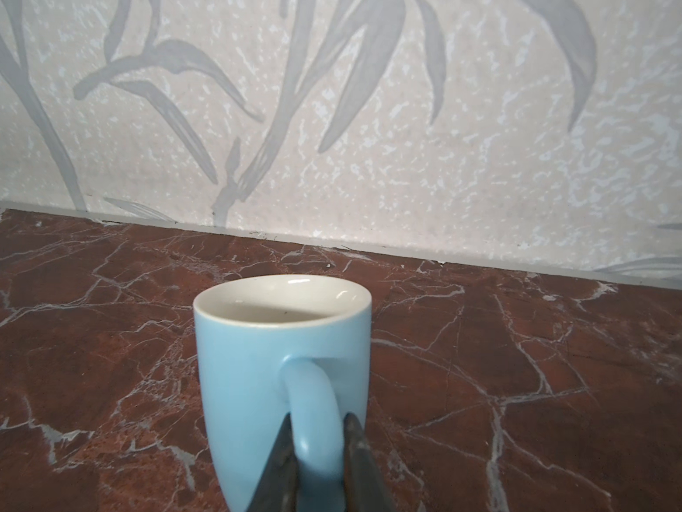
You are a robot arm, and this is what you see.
Operator: Would you say pixel (x=512, y=211) or pixel (x=441, y=78) is farther from the camera?
A) pixel (x=441, y=78) B) pixel (x=512, y=211)
Robot: B) pixel (x=512, y=211)
Operator: What depth would a depth sensor at the camera report for pixel (x=32, y=114)?
A) 321 mm B) 655 mm C) 1339 mm D) 157 mm
Robot: A) 321 mm
Operator: What's the front-to-back distance from pixel (x=70, y=437) to pixel (x=184, y=311), relative to the camera?
A) 82 mm B) 53 mm C) 195 mm D) 127 mm
Robot: A) 82 mm
Operator: Which of the two, pixel (x=11, y=341) or pixel (x=266, y=217), is further from the camera?
A) pixel (x=266, y=217) B) pixel (x=11, y=341)
Robot: A) pixel (x=266, y=217)
Operator: Please determine how far apart pixel (x=32, y=114) and pixel (x=70, y=437) are.
A) 248 mm B) 521 mm C) 753 mm D) 360 mm
Robot: D) 360 mm
